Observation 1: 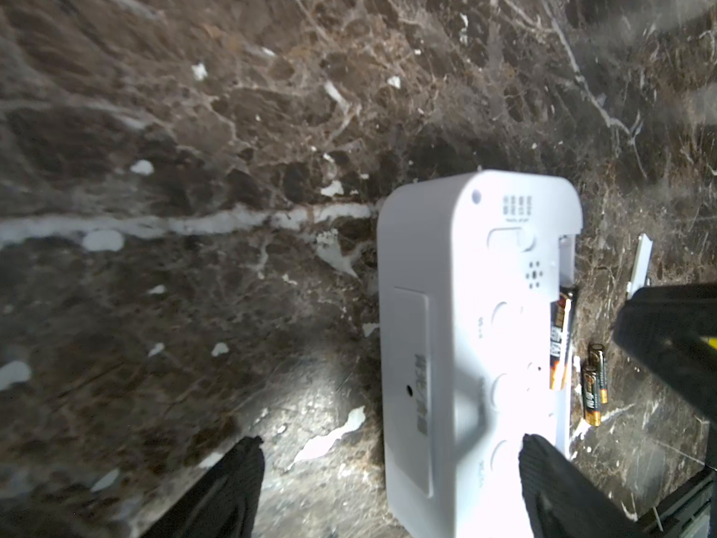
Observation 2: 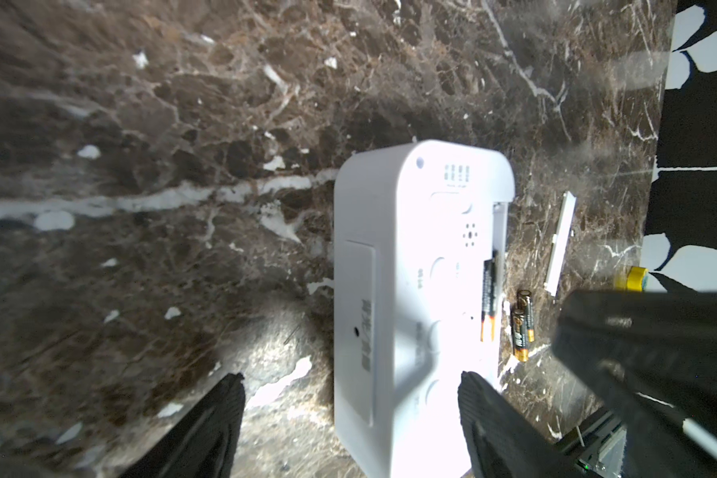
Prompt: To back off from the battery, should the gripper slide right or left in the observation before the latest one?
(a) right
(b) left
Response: (b)

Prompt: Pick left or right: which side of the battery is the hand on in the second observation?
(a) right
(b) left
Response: (b)

